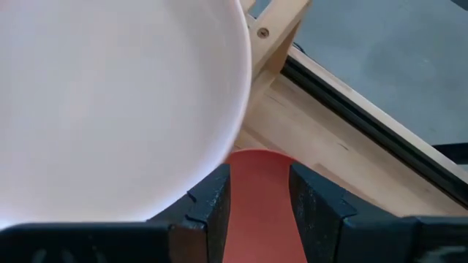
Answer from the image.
Depth-wise, along the approach, the terracotta plate at (257, 191) lies in front of the fingers by 16.0 centimeters.
